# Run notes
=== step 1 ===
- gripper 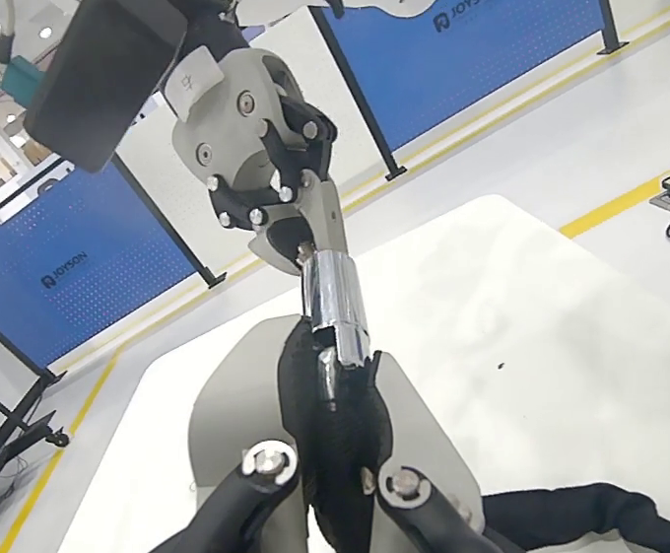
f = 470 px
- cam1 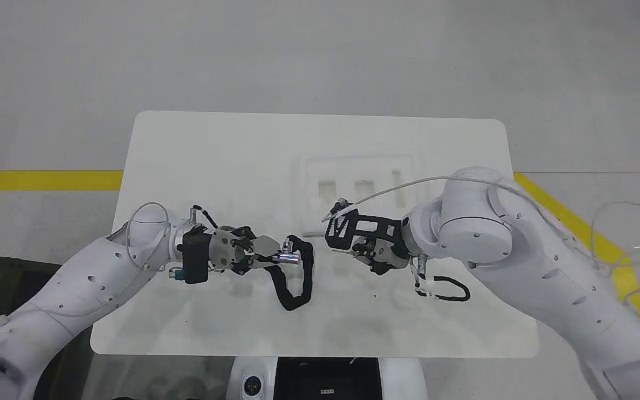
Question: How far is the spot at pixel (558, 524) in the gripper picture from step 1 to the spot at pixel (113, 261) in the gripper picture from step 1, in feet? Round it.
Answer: 11 ft

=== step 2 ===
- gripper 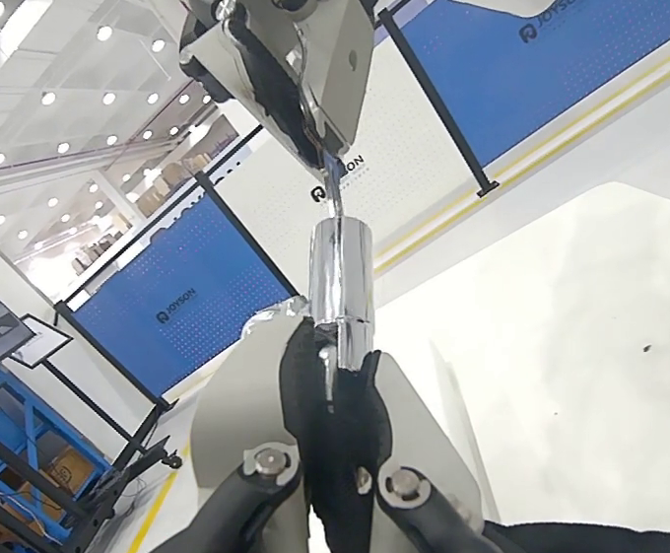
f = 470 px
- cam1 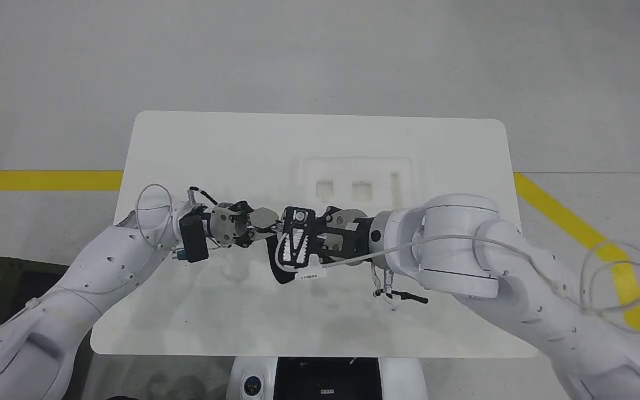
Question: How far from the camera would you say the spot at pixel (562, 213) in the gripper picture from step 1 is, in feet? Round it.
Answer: 6 ft

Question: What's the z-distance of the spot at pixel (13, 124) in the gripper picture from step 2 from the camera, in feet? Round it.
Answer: 16 ft

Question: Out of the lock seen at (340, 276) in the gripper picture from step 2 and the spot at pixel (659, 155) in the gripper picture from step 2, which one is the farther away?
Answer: the spot at pixel (659, 155) in the gripper picture from step 2

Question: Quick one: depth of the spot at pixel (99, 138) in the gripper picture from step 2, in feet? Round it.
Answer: 18 ft

